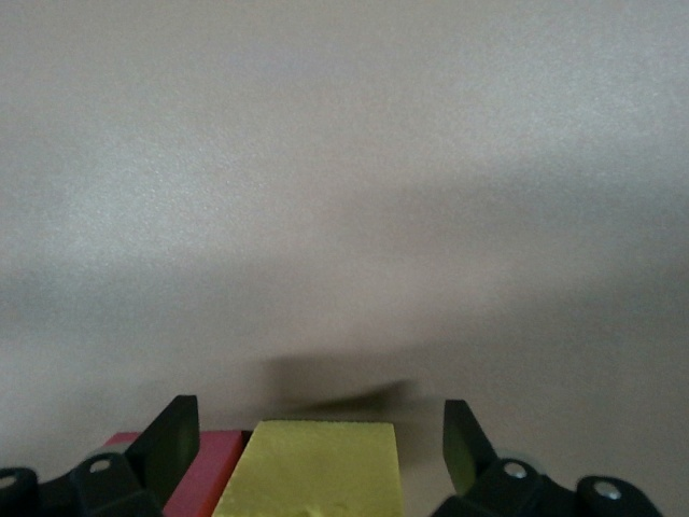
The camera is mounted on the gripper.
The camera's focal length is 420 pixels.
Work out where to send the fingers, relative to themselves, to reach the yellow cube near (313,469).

2 millimeters to the left / 11 millimeters down / 15 millimeters back.

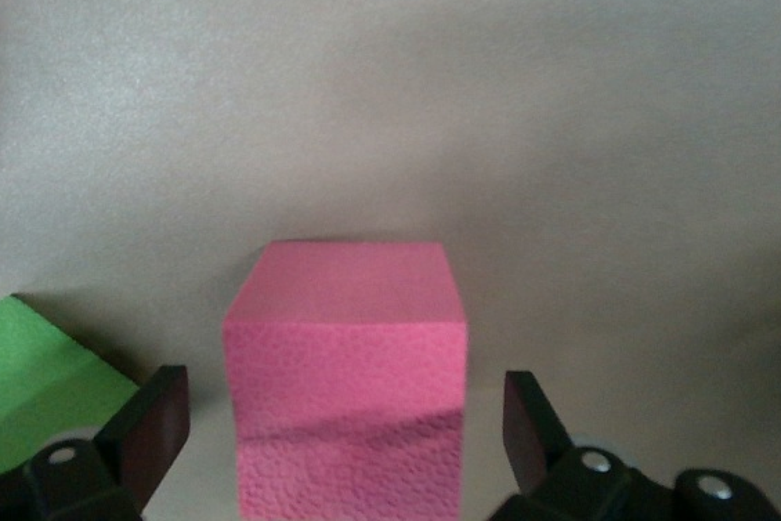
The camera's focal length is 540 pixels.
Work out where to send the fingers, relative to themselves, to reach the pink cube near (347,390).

2 millimeters to the right / 17 millimeters up / 32 millimeters back.

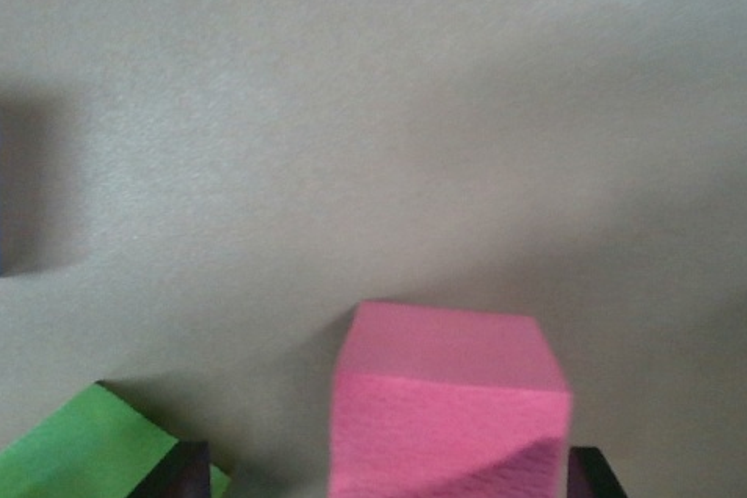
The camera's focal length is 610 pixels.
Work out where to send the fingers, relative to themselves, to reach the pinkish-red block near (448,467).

16 millimeters to the right / 8 millimeters up / 10 millimeters back.

